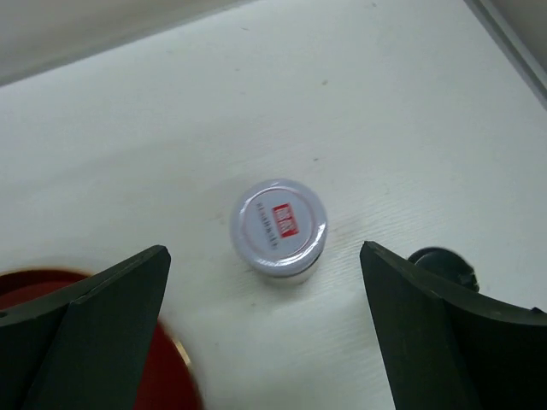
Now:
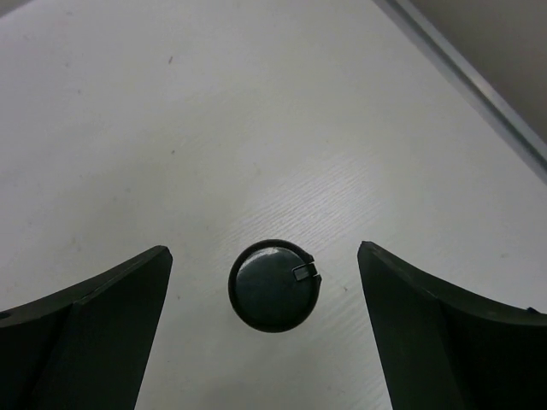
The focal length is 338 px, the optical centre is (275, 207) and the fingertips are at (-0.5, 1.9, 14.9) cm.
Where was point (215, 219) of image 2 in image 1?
[344, 224]
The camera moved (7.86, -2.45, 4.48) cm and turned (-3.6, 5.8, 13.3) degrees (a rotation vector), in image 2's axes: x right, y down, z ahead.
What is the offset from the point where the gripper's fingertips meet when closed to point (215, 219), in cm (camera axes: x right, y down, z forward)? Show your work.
Match in image 1: (344, 224)
Lens distortion: small
With the camera's turn undone = (344, 224) rotated by (3.6, -5.8, -13.3) degrees = (309, 191)
Disparity in x = 309 - 215 = 94 px
Pixels from centre = 309 - 275 = 34 px
Depth = (focal length × move right - pixels from centre × move ahead) / disparity = (338 × 7.86 - 34 × 4.48) / 94 = (2656.68 - 152.32) / 94 = 2504.36 / 94 = 26.6 cm
Right of the camera = (x - centre x) × depth / focal length = (215 - 275) × 26.6 / 338 = -4.7 cm
Down from the camera = (y - centre y) × depth / focal length = (219 - 207) × 26.6 / 338 = 0.9 cm
From the fingertips = (right, down, depth) - fingertips = (-4.7, 0.9, 26.6) - (-0.5, 1.9, 14.9) = (-4.2, -1.0, 11.7) cm
Between the fingers? no
